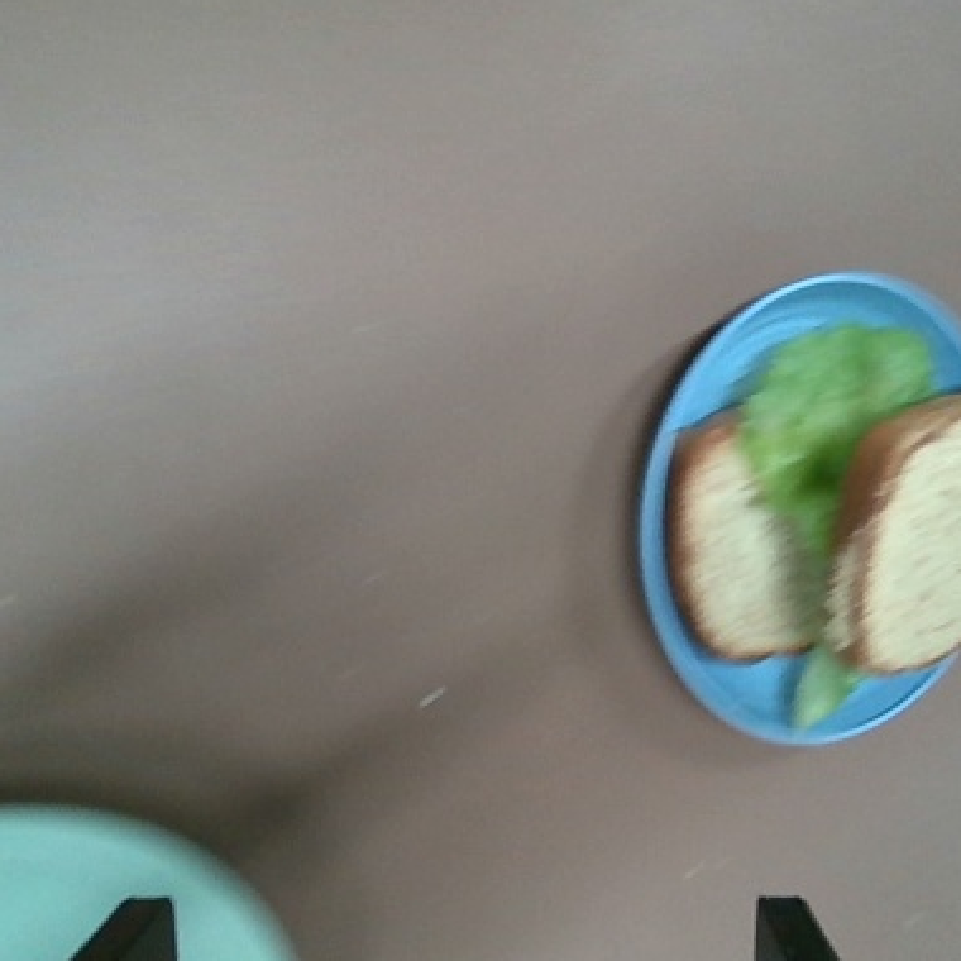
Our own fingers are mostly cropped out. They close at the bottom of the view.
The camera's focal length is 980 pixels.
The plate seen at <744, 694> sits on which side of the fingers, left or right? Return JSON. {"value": "right"}
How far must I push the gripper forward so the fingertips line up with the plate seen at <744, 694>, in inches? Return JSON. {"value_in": 10.2}
